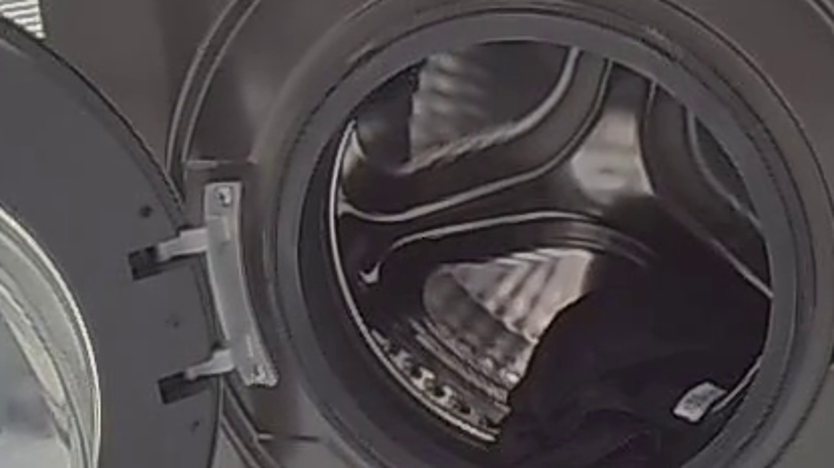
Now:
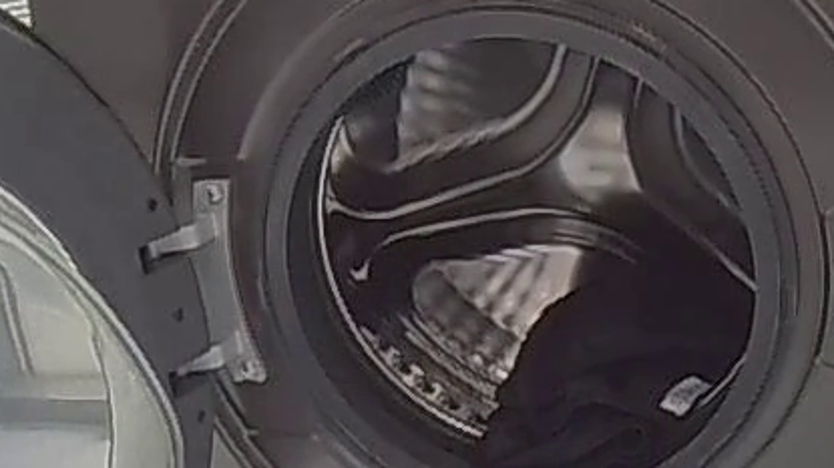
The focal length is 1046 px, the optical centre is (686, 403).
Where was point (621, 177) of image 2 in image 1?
[634, 181]
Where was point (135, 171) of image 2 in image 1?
[134, 175]
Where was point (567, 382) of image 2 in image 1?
[580, 387]
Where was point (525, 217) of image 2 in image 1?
[537, 221]
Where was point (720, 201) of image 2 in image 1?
[735, 206]
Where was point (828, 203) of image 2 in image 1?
out of view
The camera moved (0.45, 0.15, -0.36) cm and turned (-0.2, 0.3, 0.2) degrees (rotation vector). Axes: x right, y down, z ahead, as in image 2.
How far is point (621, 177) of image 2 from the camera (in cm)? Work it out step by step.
Same point in image 1: (634, 181)
Lens distortion: small
Without the rotation = (634, 181) rotated by (0.2, -0.3, -0.2) degrees = (628, 177)
Parallax in x = 628 - 621 = 7 px, too small to triangulate
Depth by eye ≈ 59.6 cm
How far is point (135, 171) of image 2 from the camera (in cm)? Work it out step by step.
Same point in image 1: (134, 175)
Lens distortion: too large to triangulate
Depth by eye ≈ 52.7 cm
